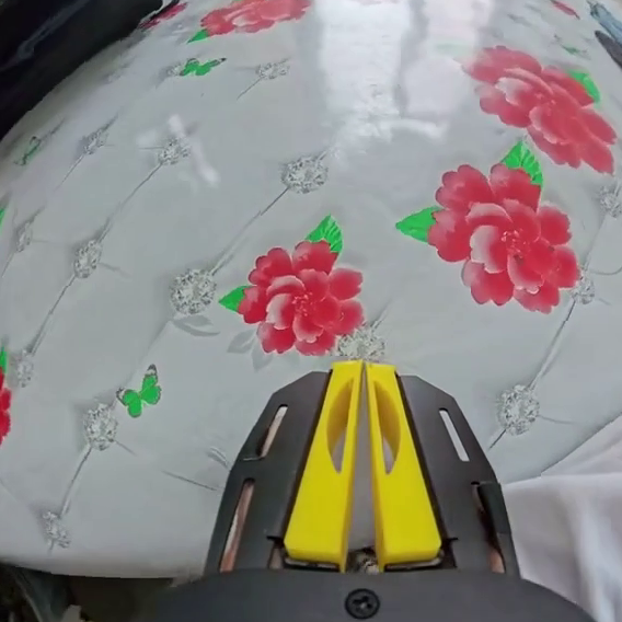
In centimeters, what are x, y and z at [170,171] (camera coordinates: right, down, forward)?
(-13.9, -13.8, 27.9)

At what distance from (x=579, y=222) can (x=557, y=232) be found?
0.123 feet

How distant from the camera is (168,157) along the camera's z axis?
284 mm

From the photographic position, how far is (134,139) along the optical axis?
29.8cm

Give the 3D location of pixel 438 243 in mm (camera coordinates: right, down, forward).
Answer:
(100, -57, 234)

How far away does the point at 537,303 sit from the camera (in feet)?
0.69

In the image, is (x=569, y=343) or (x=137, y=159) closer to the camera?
(x=569, y=343)

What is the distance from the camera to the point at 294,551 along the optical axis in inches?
2.14

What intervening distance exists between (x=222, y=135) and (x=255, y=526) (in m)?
0.32

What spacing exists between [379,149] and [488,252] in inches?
5.25

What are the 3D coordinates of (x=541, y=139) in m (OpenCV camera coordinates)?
(0.233, -0.201, 0.250)

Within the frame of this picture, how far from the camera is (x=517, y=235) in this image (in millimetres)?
228

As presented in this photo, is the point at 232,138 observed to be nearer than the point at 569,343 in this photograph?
No

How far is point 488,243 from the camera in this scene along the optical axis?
0.752 feet

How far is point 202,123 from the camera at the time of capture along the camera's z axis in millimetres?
287

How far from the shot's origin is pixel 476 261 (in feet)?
0.74

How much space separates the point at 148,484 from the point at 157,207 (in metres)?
0.24

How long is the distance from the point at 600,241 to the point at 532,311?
5.15 inches

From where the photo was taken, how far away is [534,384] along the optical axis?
19.4cm

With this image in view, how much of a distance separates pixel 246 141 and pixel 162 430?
260mm
